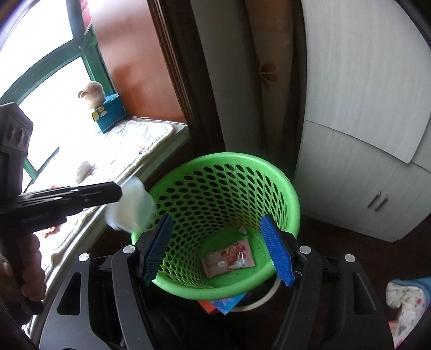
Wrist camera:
[INFO] d_depth(the plush toy located at (94, 95), the crumpled scrap located at (84, 169)) (m): 0.066
[INFO] straight-line distance the crumpled scrap located at (84, 169) to the plush toy located at (94, 95) (m): 0.256
[INFO] point (192, 215) range from camera (m): 0.390
[INFO] point (337, 178) range from camera (m): 0.446
[INFO] point (105, 231) vs point (103, 126) farther: point (103, 126)
[INFO] straight-line distance point (337, 178) to point (105, 231) (m): 0.645
[INFO] farther from camera (point (92, 220) vs point (296, 174)): point (296, 174)
